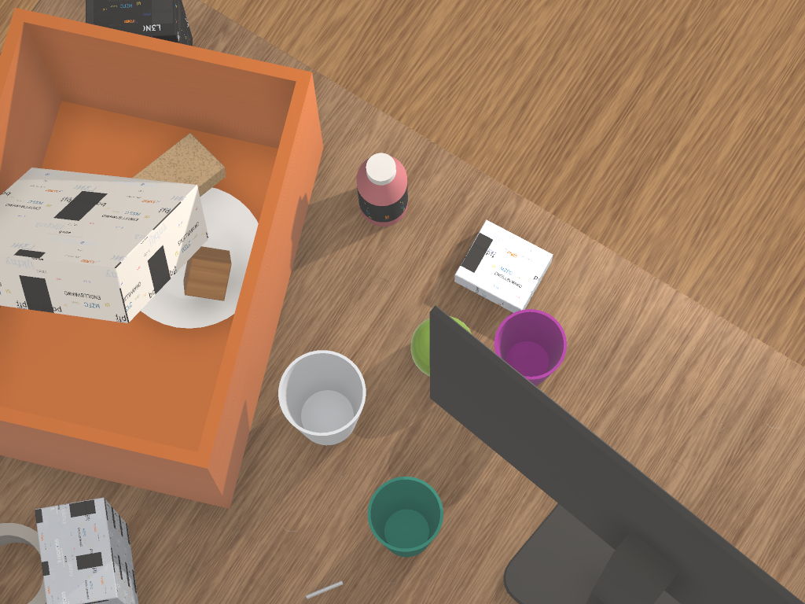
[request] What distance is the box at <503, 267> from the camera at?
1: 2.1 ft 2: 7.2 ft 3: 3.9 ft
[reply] 2: 7.2 ft
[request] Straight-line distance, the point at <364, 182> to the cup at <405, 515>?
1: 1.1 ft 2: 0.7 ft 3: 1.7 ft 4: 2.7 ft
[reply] 1: 1.1 ft
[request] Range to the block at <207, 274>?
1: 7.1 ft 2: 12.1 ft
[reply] 1: 7.1 ft
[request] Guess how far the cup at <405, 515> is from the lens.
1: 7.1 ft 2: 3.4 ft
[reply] 1: 7.1 ft
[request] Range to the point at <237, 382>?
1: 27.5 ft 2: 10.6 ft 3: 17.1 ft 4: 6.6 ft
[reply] 4: 6.6 ft
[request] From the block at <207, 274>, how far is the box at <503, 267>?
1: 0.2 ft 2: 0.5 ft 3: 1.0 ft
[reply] 3: 1.0 ft
